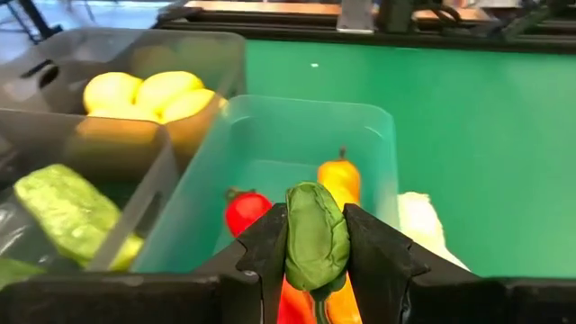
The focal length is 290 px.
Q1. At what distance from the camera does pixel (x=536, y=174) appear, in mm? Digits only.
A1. 253

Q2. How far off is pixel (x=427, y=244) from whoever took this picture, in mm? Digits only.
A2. 185

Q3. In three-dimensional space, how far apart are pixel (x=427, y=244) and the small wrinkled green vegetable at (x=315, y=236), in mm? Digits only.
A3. 122

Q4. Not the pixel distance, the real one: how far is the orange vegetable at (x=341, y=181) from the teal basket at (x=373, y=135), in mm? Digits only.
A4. 48

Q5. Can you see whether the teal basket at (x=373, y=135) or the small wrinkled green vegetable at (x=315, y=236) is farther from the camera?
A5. teal basket

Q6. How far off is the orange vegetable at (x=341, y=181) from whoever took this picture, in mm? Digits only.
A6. 212

